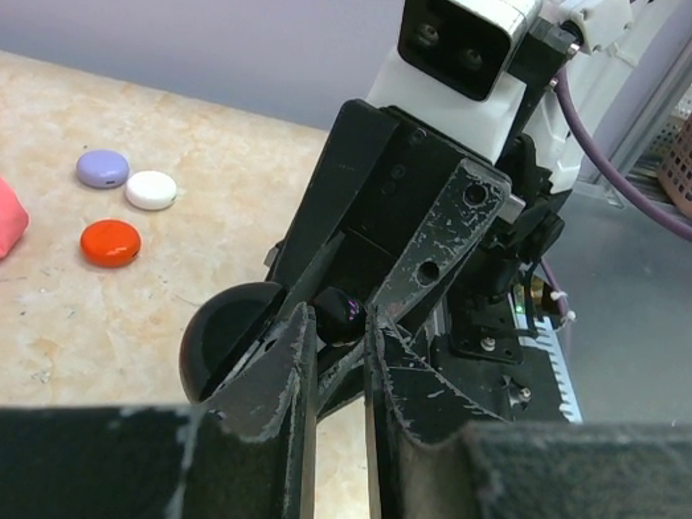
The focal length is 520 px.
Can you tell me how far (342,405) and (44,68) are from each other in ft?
2.21

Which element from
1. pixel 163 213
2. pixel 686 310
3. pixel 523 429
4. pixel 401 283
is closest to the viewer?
pixel 523 429

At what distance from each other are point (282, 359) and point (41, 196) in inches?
18.93

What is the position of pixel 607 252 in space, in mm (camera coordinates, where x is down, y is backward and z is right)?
(-9, -657, 333)

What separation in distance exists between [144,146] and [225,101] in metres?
0.20

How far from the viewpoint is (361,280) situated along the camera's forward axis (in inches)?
8.69

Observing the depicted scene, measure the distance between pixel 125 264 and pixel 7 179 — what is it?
0.16 m

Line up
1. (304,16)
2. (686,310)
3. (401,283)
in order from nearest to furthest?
(401,283) < (686,310) < (304,16)

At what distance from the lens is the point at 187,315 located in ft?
1.40

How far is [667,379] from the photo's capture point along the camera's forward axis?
50.8cm

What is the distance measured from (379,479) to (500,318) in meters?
0.45

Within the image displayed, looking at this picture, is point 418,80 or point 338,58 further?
point 338,58

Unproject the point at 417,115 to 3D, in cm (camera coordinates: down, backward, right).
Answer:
(-5.8, -20.7, 2.9)

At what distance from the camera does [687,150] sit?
2.589 feet

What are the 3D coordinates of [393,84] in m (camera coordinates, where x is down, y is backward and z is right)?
(-0.070, -0.207, 0.019)

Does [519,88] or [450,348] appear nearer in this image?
[519,88]

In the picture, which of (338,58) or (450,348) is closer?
(450,348)

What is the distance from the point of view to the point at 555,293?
0.56 meters

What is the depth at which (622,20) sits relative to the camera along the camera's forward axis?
18.3cm

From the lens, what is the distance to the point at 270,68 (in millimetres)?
715

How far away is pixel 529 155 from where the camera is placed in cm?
31.3

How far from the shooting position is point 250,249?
504 millimetres

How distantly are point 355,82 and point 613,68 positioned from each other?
0.42m
